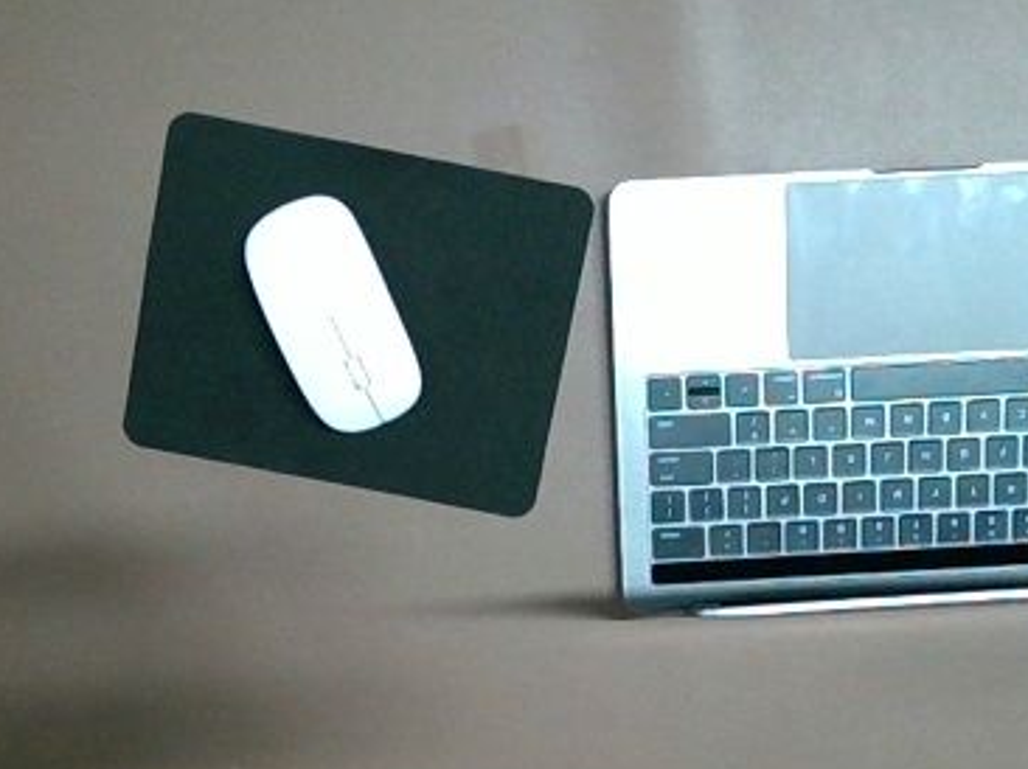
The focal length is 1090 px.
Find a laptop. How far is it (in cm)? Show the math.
Position in the image: (942, 380)
Edges: (921, 172), (942, 592)
Size in the image = sqrt((942 - 921)**2 + (592 - 172)**2) = 421 px
Physical size ~ 20.4 cm
Distance from the camera = focal length * physical size / size in the image = 1090 * 20.4 / 421 = 52.8 cm
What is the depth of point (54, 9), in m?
0.51
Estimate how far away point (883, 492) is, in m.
0.53
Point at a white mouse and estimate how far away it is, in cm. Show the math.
Position in the image: (313, 268)
Edges: (285, 207), (378, 424)
Size in the image = sqrt((378 - 285)**2 + (424 - 207)**2) = 236 px
Physical size ~ 10.9 cm
Distance from the camera = focal length * physical size / size in the image = 1090 * 10.9 / 236 = 50.3 cm
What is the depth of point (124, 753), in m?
0.56
